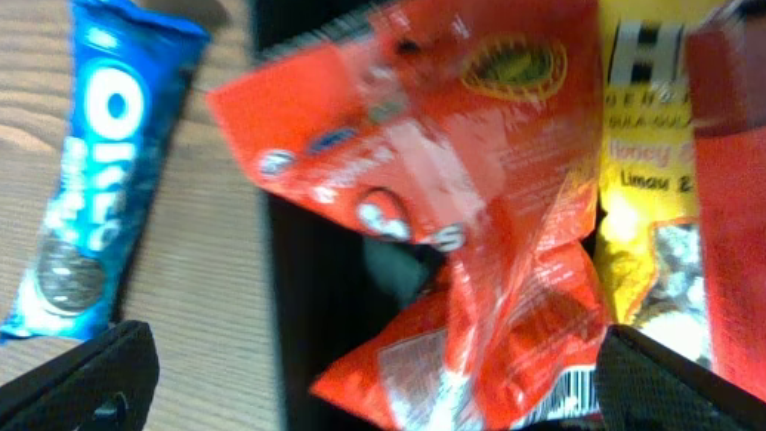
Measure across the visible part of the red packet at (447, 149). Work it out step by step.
Actual size ≈ 13.1 cm
Endpoints: (394, 2), (545, 418)
Size in the image = √((545 − 394)² + (418 − 2)²) = 443 px
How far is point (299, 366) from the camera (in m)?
0.15
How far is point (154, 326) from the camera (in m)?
0.26
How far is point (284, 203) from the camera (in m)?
0.15
